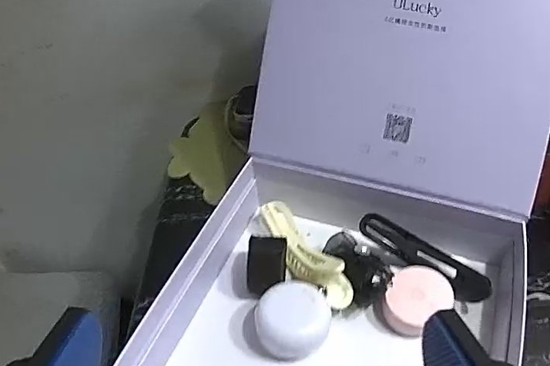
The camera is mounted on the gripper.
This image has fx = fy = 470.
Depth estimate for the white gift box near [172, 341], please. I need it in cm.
About 31.3 cm.
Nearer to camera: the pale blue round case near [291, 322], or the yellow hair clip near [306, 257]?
The pale blue round case.
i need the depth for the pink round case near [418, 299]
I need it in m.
About 0.312 m.
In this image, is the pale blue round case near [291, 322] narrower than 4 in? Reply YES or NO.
YES.
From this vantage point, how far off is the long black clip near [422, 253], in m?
About 0.347 m.
